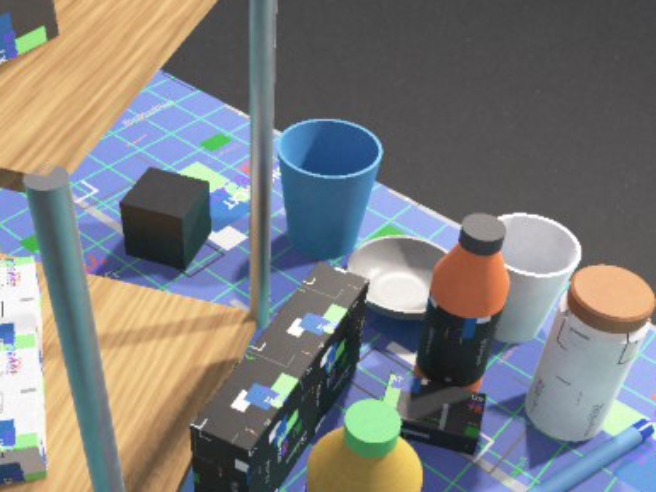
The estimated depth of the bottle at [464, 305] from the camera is 60 cm.
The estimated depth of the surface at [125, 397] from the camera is 63 cm.
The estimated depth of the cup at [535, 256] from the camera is 72 cm.
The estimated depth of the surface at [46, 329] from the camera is 68 cm.
